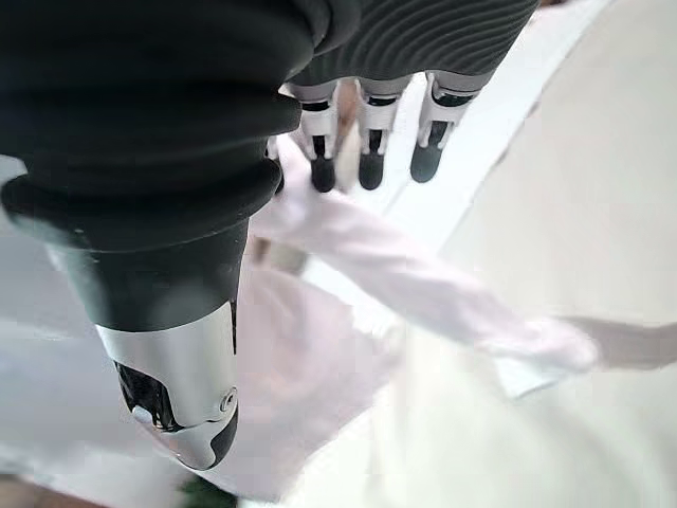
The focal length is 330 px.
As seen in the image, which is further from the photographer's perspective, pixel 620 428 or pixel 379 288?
pixel 620 428

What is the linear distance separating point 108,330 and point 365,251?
11.6 centimetres

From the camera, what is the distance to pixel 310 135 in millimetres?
150

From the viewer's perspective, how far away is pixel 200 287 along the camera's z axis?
71mm

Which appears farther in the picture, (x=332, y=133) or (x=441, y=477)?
(x=441, y=477)

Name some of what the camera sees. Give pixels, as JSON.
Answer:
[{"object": "white garment", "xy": [424, 296]}]

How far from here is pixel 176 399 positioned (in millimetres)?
88

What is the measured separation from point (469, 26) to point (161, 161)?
0.083 metres

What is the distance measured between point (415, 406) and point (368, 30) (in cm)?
49.3

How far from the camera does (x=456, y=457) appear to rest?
0.400m

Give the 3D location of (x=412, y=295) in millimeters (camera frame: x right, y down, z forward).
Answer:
(45, 13, 169)

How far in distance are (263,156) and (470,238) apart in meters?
0.562

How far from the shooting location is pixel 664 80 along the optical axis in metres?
0.397

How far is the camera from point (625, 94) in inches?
17.29

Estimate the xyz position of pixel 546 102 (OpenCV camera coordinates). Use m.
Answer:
(0.383, -0.291, 0.577)

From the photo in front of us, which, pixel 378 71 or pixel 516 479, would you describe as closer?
pixel 378 71

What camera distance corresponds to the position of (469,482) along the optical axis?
37.8 centimetres

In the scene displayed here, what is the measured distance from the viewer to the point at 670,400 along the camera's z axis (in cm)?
27.7
